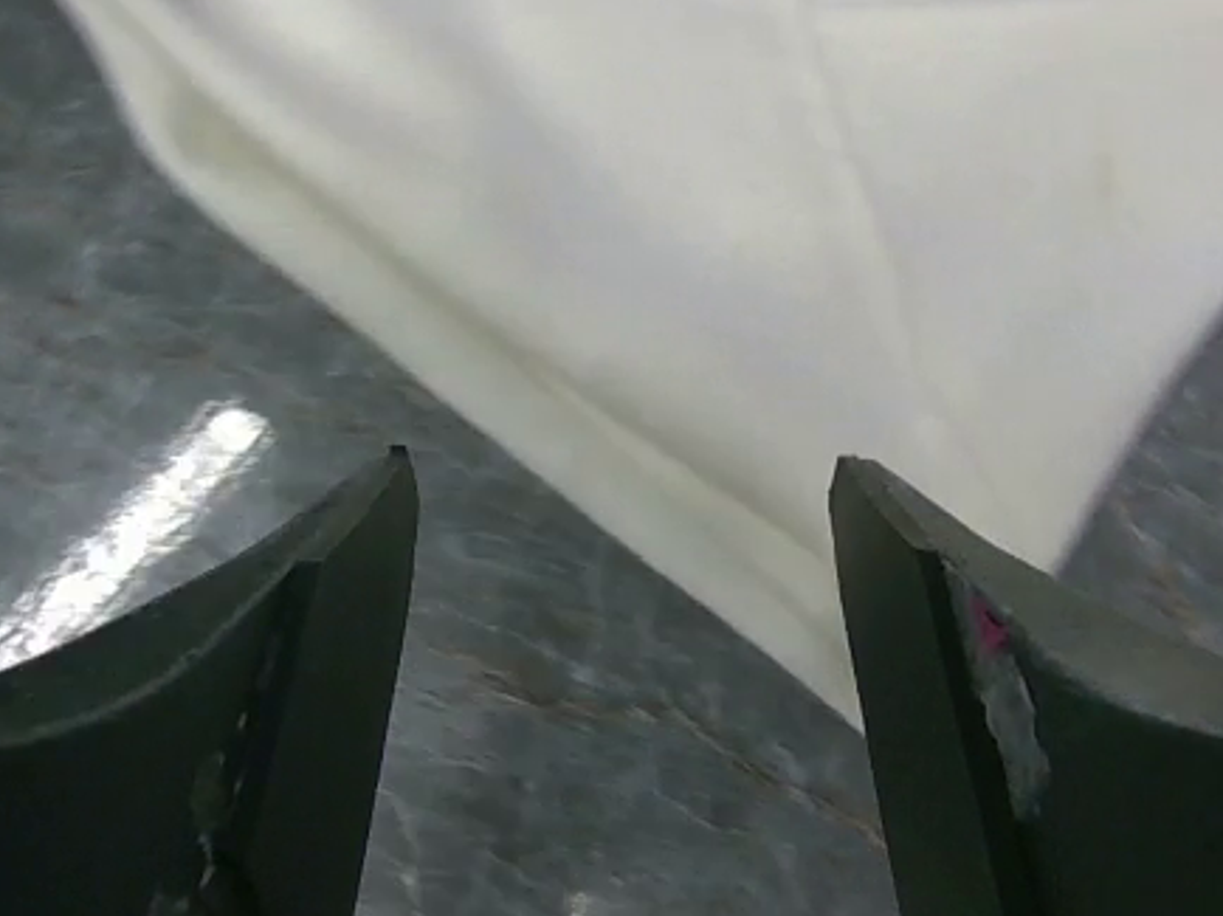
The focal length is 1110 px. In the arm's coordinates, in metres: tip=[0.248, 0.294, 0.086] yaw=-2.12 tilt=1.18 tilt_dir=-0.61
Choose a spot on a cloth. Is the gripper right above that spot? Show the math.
Cloth: pixel (770, 66)
Spot straight below the gripper: (572, 552)
Offset right in the picture ≈ 0.043 m
Offset up in the picture ≈ 0.110 m
Picture right, in the arm's axes = (cos(yaw), sin(yaw)) = (cos(-2.12), sin(-2.12)) = (-0.522, -0.853)
Picture up, in the arm's axes = (-sin(yaw), cos(yaw)) = (0.853, -0.522)
Move = offset right × picture right + offset up × picture up = 0.043 × (-0.522, -0.853) + 0.110 × (0.853, -0.522) = (0.071, -0.094) m
Goal = tip + move = (0.248, 0.294) + (0.071, -0.094) = (0.319, 0.200) m
Length of the move = √(0.071² + (-0.094)²) = 0.118 m
Lined up (within 0.02 m)? 0.118 ≥ 0.02, so no
